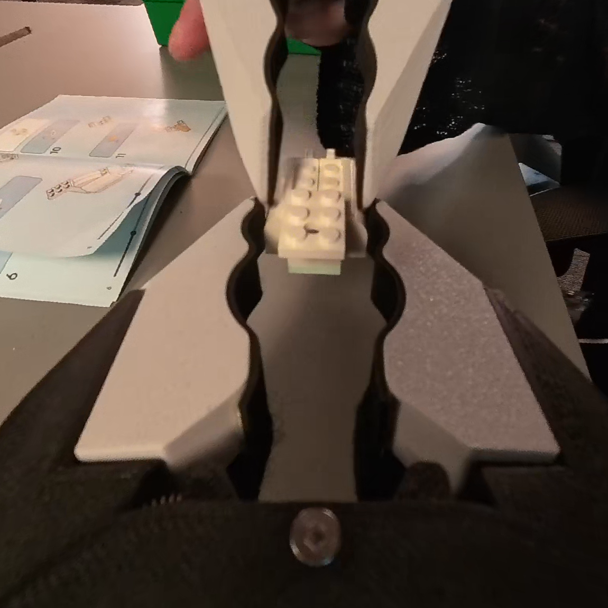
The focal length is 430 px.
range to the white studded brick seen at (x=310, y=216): 11.8 centimeters.
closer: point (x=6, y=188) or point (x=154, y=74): Point (x=6, y=188).
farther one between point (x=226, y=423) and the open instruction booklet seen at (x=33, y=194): The open instruction booklet seen at (x=33, y=194).
